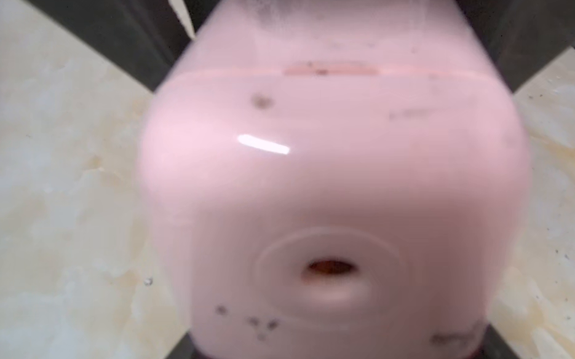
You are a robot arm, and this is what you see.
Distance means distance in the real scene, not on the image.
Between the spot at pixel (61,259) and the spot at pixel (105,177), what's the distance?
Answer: approximately 0.035 metres
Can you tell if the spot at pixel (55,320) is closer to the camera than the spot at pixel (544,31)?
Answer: no
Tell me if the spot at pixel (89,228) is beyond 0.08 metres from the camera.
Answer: yes
